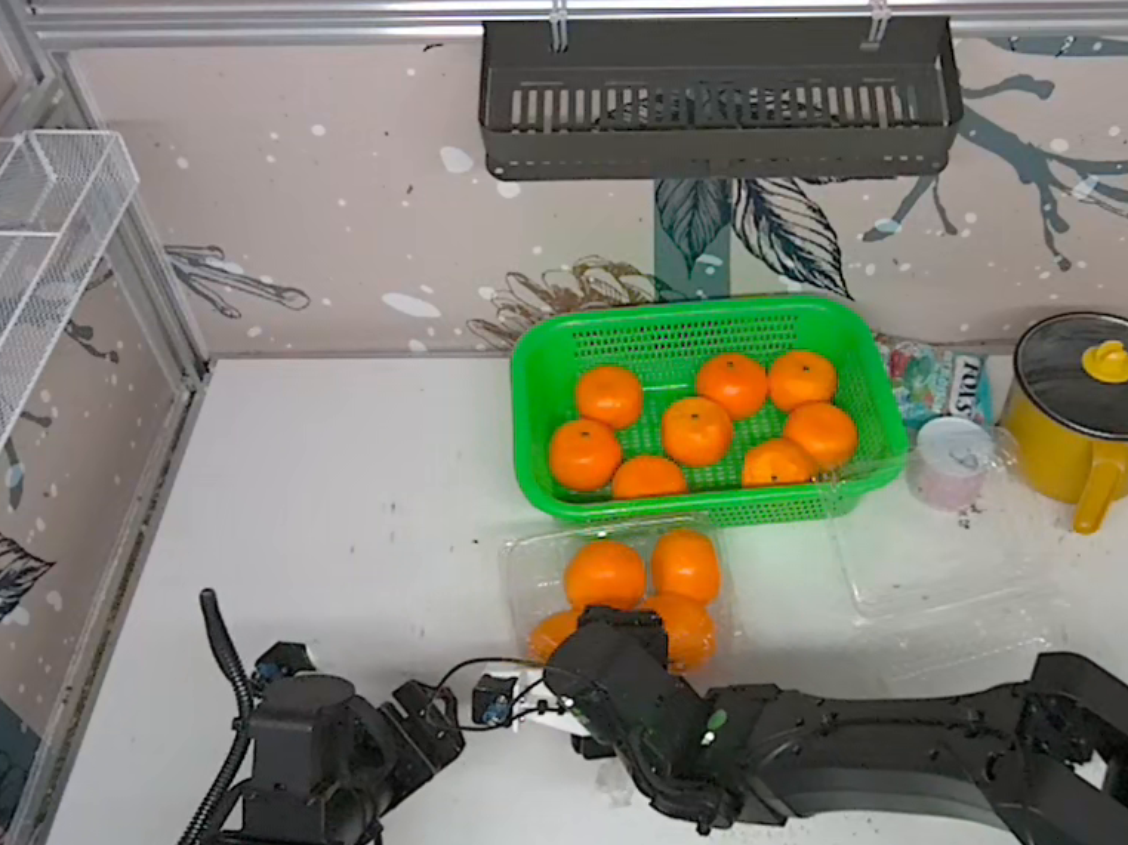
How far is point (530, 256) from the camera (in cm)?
117.9
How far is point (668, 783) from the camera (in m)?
0.684
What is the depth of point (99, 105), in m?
1.022
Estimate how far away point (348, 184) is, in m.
1.117
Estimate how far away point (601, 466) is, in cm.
107.9
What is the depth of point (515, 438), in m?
1.037
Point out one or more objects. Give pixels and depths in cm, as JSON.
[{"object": "black wire shelf basket", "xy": [573, 99], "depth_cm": 107.8}, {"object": "green snack packet", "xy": [937, 379], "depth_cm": 116.0}, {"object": "yellow pot with lid", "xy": [1096, 397], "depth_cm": 102.6}]
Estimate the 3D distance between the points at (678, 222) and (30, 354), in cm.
62.9
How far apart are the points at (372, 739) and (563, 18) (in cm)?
60.5
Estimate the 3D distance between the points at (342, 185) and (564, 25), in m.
0.325
